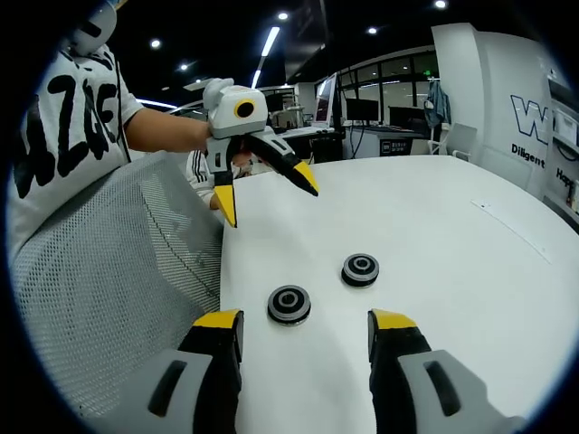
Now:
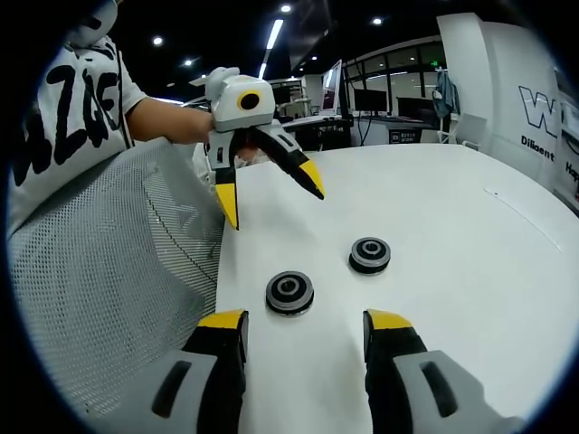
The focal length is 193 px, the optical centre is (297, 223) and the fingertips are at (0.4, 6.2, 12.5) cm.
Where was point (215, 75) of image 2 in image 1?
[212, 86]
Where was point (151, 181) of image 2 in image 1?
[152, 195]
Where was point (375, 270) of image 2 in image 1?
[365, 284]
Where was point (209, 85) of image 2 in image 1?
[206, 95]
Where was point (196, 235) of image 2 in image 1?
[197, 250]
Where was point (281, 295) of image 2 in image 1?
[282, 306]
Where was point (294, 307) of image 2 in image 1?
[294, 318]
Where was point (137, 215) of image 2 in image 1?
[141, 230]
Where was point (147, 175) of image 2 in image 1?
[148, 190]
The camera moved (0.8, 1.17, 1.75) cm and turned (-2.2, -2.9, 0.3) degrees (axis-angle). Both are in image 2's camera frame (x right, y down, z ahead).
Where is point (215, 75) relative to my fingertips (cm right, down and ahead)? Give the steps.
Same point in image 1: (212, 86)
Lens distortion: too large to triangulate
Depth ≈ 16.2 cm
Right of the camera ≈ -9.7 cm
Down from the camera ≈ -17.6 cm
From the fingertips = (right, down, depth) - fingertips = (-9.7, -17.6, 16.2) - (0.4, 6.2, 12.5) = (-10.1, -23.8, 3.7) cm
Between the fingers? no
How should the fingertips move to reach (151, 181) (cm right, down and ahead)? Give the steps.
Same point in image 1: (152, 195)
Lens distortion: too large to triangulate
Depth ≈ 20.2 cm
Right of the camera ≈ -19.9 cm
Down from the camera ≈ -5.8 cm
From the fingertips = (right, down, depth) - fingertips = (-19.9, -5.8, 20.2) - (0.4, 6.2, 12.5) = (-20.3, -12.0, 7.7) cm
Between the fingers? no
